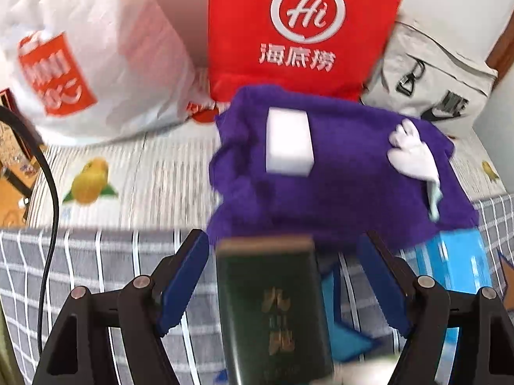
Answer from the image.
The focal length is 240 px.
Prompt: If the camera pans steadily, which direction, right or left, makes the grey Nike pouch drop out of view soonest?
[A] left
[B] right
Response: A

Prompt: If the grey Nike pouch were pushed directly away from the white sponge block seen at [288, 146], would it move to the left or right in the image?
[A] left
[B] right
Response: B

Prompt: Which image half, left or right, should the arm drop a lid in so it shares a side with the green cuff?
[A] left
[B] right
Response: B

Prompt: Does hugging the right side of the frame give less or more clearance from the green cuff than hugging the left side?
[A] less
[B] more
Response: A

